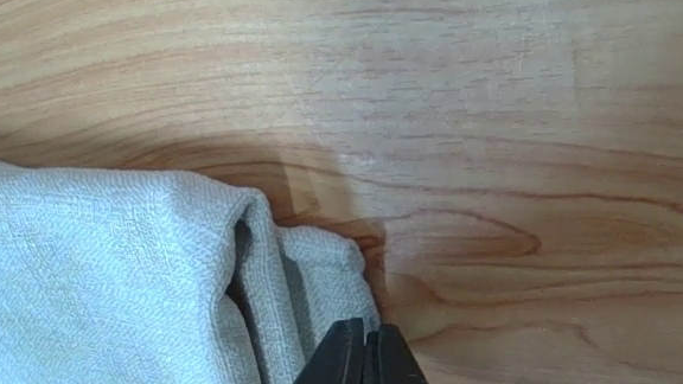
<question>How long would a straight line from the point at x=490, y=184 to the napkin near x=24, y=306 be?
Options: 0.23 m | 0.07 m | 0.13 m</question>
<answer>0.13 m</answer>
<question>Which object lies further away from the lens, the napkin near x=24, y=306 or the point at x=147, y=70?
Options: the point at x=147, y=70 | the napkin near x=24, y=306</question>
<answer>the napkin near x=24, y=306</answer>
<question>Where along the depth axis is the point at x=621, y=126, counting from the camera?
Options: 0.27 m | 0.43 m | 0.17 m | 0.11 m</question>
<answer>0.11 m</answer>
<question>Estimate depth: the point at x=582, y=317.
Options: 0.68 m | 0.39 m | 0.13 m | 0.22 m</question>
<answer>0.13 m</answer>
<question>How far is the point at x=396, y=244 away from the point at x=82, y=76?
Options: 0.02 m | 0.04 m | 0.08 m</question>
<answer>0.08 m</answer>
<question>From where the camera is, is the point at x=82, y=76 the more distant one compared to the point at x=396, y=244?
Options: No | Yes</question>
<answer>Yes</answer>
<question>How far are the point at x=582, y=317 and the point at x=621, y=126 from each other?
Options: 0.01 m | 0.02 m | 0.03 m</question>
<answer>0.03 m</answer>
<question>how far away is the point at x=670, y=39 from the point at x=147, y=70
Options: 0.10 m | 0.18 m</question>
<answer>0.10 m</answer>
